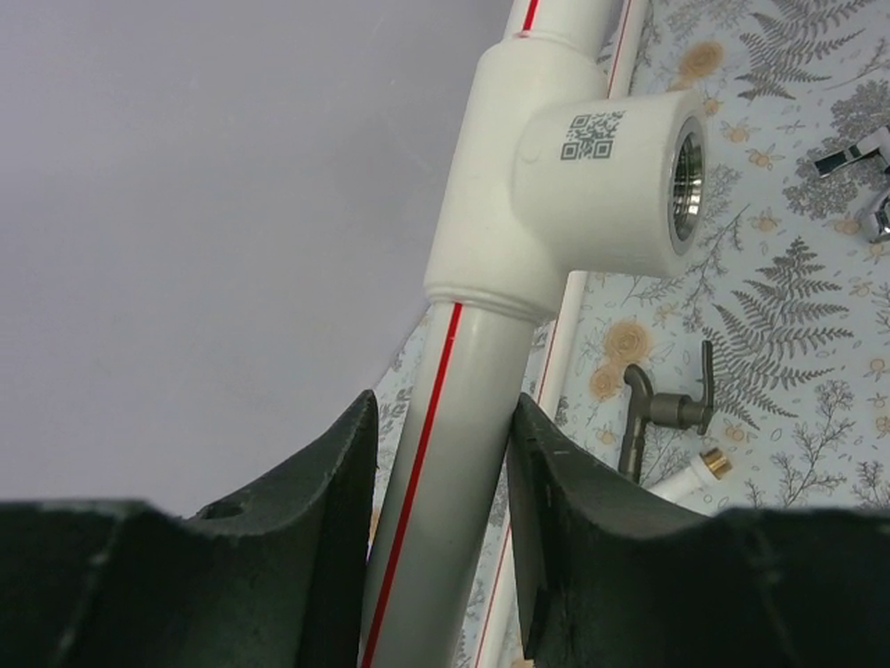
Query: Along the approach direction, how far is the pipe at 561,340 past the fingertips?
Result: Roughly 27.2 centimeters.
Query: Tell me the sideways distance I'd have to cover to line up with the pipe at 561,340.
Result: 11.2 centimeters to the right.
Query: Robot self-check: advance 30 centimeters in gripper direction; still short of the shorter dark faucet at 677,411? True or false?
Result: False.
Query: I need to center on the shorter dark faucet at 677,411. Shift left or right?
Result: Right.
